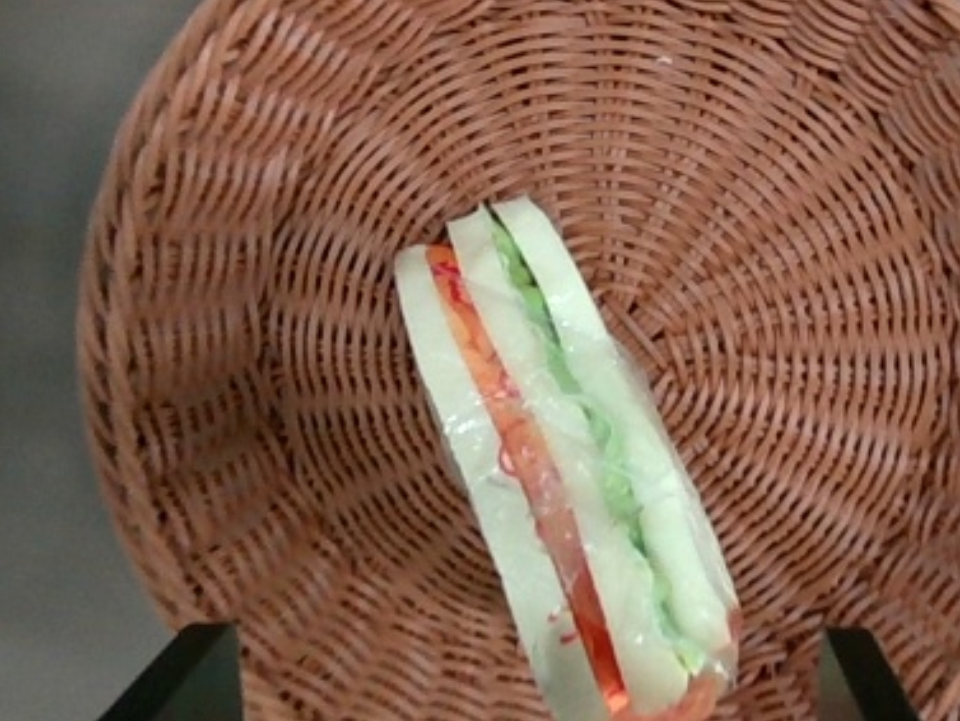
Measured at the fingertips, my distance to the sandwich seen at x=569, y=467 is 3.0 in.
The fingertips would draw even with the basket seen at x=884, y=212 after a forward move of 5.7 in.
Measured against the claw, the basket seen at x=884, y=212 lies right.
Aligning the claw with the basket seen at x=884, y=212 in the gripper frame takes 3.8 in right and 2.5 in up.
